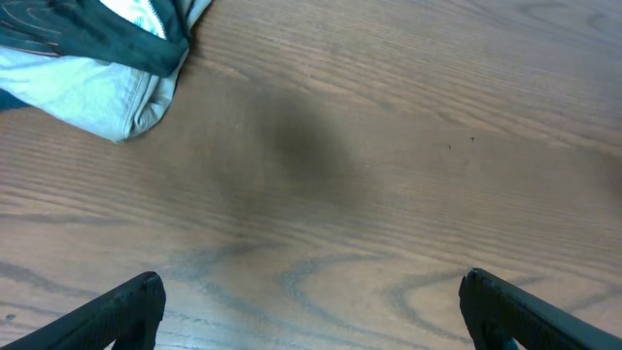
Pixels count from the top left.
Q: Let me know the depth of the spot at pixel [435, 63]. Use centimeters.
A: 43.2 cm
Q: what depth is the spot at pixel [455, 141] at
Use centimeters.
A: 39.6 cm
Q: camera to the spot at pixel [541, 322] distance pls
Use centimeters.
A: 6.5 cm
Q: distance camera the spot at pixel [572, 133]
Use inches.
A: 17.4 in
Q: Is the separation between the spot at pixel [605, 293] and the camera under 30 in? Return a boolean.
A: True
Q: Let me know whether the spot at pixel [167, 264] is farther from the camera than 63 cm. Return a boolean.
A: False
